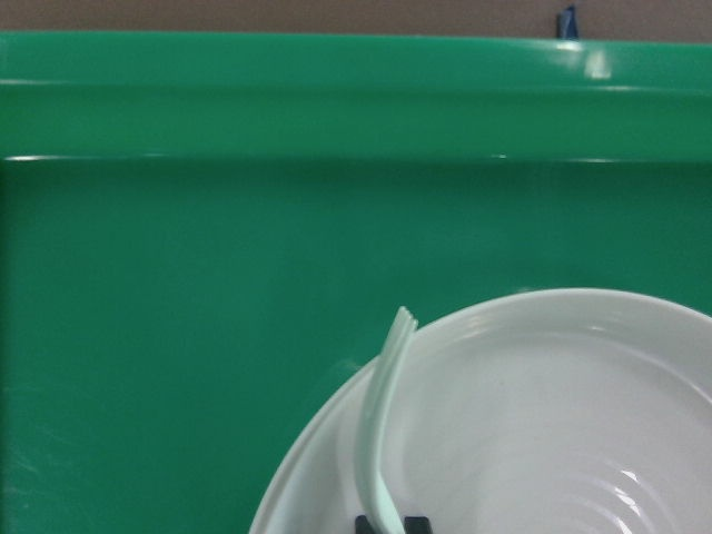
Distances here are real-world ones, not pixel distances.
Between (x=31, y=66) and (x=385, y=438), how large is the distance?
0.441 feet

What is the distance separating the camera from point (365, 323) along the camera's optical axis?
158mm

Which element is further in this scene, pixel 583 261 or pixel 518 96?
pixel 583 261

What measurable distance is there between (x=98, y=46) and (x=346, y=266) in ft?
0.283

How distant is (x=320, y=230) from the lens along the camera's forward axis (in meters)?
0.157

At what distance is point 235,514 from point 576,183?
14.6cm

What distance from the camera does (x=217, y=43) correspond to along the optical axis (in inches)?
5.00

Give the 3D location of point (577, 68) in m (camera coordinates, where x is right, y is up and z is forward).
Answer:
(0.057, 0.052, 0.134)

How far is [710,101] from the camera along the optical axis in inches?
5.51

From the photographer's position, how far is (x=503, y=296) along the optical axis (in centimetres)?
16.1

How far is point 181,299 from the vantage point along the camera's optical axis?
6.07 inches

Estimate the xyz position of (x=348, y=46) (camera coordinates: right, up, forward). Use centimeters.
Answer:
(-0.2, 5.6, 12.9)

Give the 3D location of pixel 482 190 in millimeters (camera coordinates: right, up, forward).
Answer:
(39, 25, 161)

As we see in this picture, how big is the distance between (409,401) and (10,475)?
4.65 inches

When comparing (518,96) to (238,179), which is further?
(238,179)

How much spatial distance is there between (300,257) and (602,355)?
97 millimetres

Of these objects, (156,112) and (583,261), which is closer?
(156,112)

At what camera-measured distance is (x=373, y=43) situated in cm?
13.0

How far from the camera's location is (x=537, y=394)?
0.514ft

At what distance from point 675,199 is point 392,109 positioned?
99mm

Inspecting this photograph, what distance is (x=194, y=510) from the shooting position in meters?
0.153
